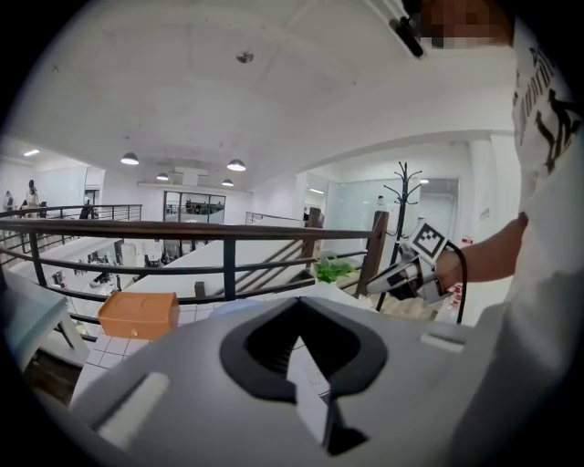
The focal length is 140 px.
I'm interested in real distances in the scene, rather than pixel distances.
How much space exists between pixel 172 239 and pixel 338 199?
15.104 feet

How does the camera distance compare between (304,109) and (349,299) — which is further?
(304,109)

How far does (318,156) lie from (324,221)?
2.34 m

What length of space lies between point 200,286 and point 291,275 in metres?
1.63

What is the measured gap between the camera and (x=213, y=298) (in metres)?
0.64

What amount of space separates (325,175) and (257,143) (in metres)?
2.45

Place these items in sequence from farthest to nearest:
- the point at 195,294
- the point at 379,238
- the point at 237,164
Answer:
the point at 237,164 > the point at 195,294 > the point at 379,238

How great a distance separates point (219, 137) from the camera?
137.35 inches

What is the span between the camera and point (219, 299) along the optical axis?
0.66 metres

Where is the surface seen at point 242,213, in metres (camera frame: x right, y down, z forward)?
(-2.634, -0.886, 6.572)

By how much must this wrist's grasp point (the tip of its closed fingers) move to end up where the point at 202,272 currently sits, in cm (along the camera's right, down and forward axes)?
(-47.9, 15.4, 49.4)

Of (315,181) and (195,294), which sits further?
(315,181)

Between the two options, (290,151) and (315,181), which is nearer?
(290,151)

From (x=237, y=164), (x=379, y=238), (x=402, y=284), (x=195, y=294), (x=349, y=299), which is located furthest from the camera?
(x=237, y=164)

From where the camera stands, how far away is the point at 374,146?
5.044 feet

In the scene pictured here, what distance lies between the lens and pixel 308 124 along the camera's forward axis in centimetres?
252.5

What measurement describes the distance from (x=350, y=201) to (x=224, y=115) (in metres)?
4.31

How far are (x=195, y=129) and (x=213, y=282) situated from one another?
4.30m

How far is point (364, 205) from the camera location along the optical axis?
12.071 ft

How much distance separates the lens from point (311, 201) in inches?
170.02

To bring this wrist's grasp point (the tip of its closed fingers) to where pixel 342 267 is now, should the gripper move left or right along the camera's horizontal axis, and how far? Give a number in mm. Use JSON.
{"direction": "right", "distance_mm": 219}

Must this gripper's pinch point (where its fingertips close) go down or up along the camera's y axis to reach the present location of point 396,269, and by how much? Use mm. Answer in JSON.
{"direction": "down", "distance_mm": 24}

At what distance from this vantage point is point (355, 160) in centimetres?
325.2

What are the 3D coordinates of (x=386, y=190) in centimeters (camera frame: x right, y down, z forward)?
(240.4, -109.1, 314.0)

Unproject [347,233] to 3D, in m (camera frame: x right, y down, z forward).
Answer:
(0.444, 0.021, 1.124)

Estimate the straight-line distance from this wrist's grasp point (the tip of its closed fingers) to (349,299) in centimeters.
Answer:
62.5

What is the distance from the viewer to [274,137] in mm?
3610
